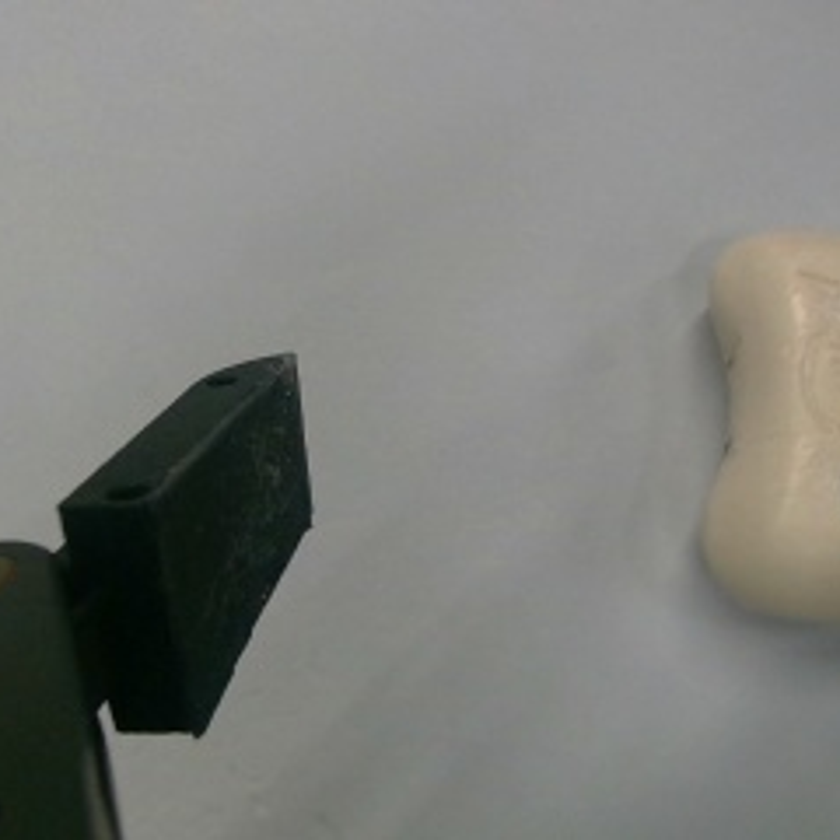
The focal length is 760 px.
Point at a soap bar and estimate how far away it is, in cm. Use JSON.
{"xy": [817, 299], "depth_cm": 16.9}
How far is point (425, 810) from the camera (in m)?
0.155
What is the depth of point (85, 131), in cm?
21.7
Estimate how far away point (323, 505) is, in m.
0.179
